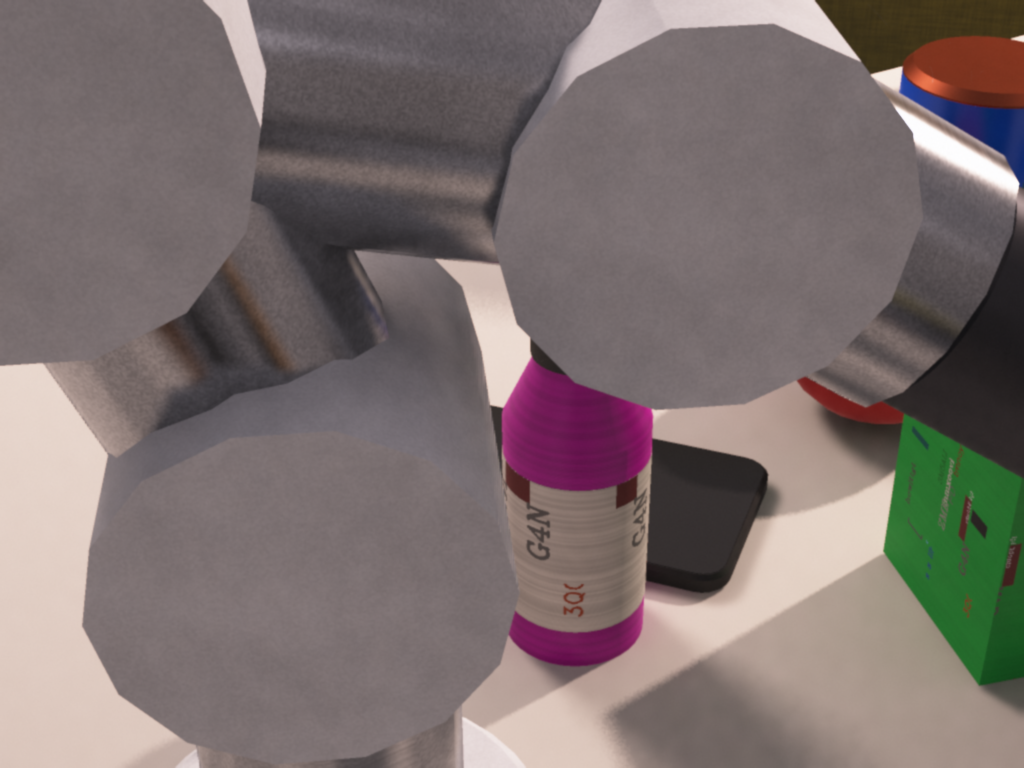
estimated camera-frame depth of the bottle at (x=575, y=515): 0.49 m.
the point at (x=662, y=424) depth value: 0.64 m.
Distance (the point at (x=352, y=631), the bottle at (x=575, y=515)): 0.18 m.
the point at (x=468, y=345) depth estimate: 0.36 m.
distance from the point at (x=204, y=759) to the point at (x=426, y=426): 0.12 m.
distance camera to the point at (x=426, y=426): 0.31 m.
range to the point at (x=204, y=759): 0.38 m.
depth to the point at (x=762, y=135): 0.31 m.
